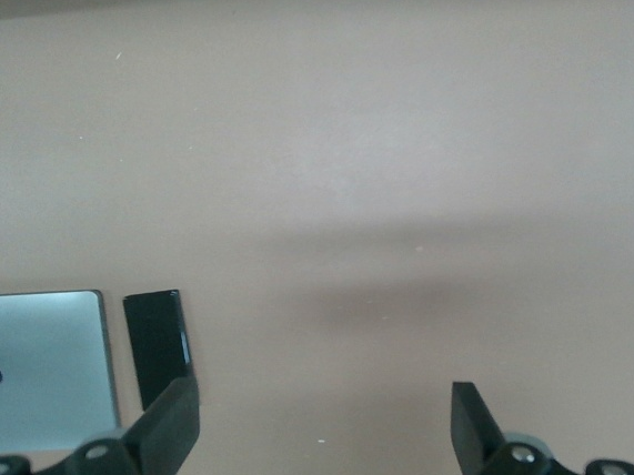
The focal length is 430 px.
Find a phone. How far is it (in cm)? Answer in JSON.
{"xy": [156, 339], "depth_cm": 54.2}
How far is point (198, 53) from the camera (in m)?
0.509
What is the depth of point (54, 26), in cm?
51.0
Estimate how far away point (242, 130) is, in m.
0.517
